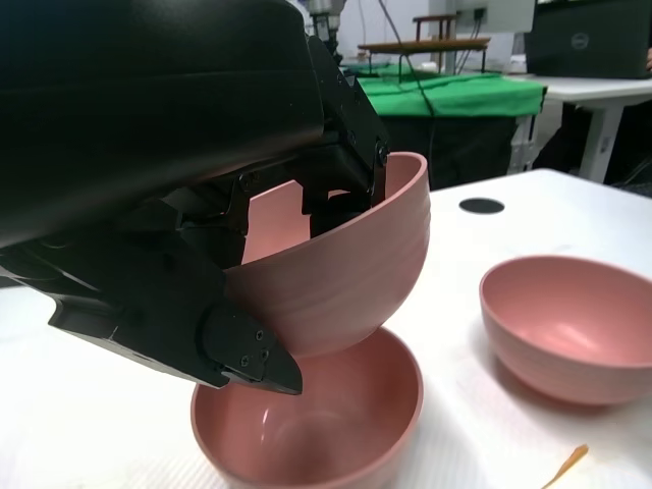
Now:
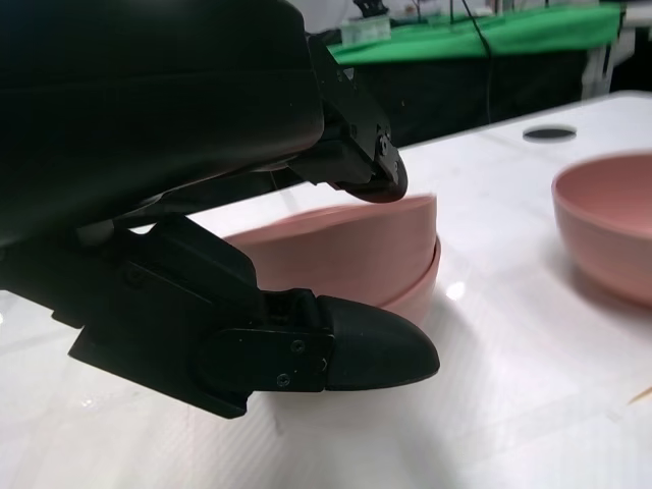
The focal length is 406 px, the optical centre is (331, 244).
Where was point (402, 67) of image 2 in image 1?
hidden
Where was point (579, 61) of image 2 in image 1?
[509, 126]
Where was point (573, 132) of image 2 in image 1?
[501, 206]
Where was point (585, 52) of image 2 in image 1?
[514, 119]
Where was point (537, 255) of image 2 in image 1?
[467, 339]
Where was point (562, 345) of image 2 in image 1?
[485, 436]
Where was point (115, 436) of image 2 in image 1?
out of view
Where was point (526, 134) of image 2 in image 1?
[462, 204]
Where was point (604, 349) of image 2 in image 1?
[518, 441]
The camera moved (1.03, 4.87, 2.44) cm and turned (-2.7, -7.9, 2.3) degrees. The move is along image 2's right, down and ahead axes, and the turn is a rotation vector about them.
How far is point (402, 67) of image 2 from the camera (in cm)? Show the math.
Same point in image 1: hidden, so can't triangulate
Estimated depth ≈ 80.0 cm
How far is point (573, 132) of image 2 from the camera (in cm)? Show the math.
Same point in image 1: (501, 206)
Lens distortion: small
With the camera's turn undone = (501, 206) rotated by (2.7, 7.9, -2.3) degrees = (570, 175)
Shift in y = 175 − 132 = 43 px
Pixels from centre = 175 − 244 = -69 px
Depth = (focal length × move down − pixels from centre × move ahead) / shift = (406 × 4.87 − (-69) × 2.44) / 43 = (1977.22 − (-168.36)) / 43 = 2145.58 / 43 = 49.9 cm
